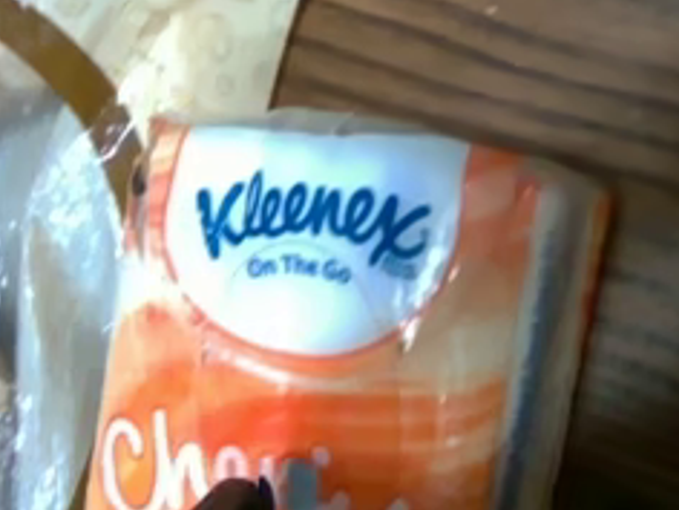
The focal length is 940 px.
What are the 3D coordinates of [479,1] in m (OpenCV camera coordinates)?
(0.019, -0.034, 0.121)

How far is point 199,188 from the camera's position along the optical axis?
0.11 metres

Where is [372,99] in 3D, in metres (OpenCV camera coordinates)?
(0.005, -0.022, 0.128)

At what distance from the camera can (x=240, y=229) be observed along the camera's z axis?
104 mm

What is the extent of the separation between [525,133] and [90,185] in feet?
0.19

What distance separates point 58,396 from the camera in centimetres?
13.5

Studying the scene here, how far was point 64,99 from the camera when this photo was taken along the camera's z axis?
127 mm

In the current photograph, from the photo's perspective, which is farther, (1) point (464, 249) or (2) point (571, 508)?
(2) point (571, 508)

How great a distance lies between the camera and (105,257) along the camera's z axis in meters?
0.13

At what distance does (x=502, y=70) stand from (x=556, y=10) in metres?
0.01

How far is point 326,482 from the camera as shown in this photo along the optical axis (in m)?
0.10

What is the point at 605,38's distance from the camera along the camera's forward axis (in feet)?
0.37

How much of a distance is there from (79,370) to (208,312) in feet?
0.12

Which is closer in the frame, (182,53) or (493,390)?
(493,390)

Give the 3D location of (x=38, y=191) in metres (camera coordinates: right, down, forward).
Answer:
(-0.041, -0.009, 0.132)

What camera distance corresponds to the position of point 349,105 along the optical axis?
0.427 feet

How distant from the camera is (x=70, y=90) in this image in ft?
0.42

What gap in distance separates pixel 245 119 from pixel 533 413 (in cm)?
4.7

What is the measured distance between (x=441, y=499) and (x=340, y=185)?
34 mm

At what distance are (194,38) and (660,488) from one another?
0.08 metres
